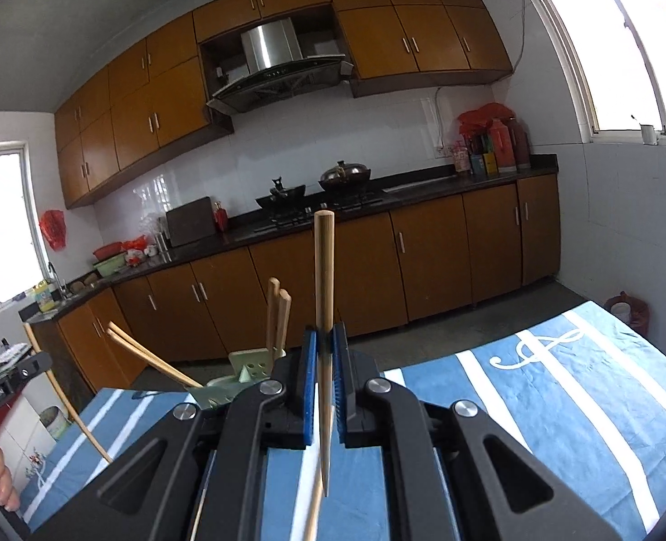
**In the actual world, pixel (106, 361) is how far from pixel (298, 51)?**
2.30 m

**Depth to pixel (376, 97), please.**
1.66 m

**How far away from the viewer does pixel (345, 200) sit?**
1.58 m

